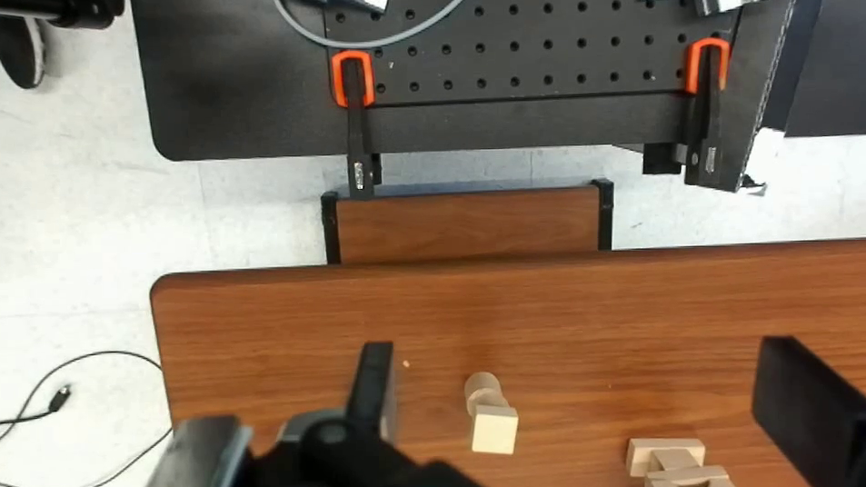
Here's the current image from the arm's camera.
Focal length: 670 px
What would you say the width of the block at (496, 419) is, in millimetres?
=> about 32 millimetres
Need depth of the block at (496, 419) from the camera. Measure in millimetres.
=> about 470 millimetres
